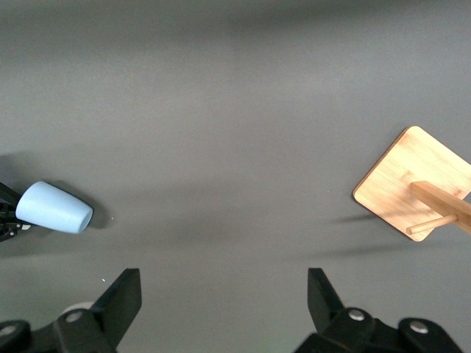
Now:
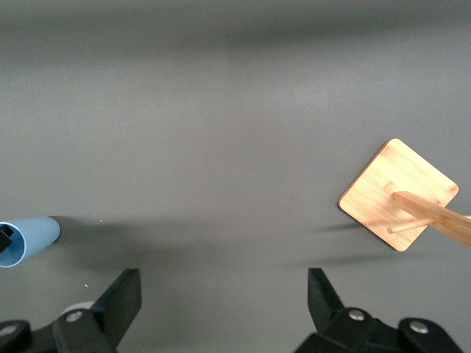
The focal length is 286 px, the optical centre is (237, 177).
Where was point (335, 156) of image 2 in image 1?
[349, 146]
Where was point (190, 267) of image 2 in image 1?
[203, 261]
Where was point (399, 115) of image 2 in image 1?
[419, 100]
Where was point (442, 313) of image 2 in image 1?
[459, 301]
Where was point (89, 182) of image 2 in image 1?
[96, 181]
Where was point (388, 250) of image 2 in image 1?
[404, 240]
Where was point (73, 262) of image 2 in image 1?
[87, 259]
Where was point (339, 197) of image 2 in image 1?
[354, 188]
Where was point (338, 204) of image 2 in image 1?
[353, 195]
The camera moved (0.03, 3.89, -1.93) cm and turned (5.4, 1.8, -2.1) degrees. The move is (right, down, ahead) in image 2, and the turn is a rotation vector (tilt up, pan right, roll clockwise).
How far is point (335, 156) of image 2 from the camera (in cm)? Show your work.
Same point in image 1: (349, 146)
Lens distortion: small
Corrected for the turn = (349, 146) rotated by (-5.4, -1.8, 2.1) degrees = (339, 177)
Shift in y = 177 - 156 = 21 px
Pixels from centre = 177 - 177 = 0 px
Depth = (focal length * move down - pixels from centre * move ahead) / shift = (286 * 3.89 - 0 * (-1.93)) / 21 = (1112.54 - 0) / 21 = 1112.54 / 21 = 53.0 cm
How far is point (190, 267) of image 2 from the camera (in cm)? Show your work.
Same point in image 1: (203, 261)
Lens distortion: small
Corrected for the turn = (203, 261) rotated by (-5.4, -1.8, 2.1) degrees = (189, 290)
Shift in y = 290 - 267 = 23 px
Pixels from centre = 290 - 177 = 113 px
Depth = (focal length * move down - pixels from centre * move ahead) / shift = (286 * 3.89 - 113 * (-1.93)) / 23 = (1112.54 - (-218.09)) / 23 = 1330.63 / 23 = 57.9 cm
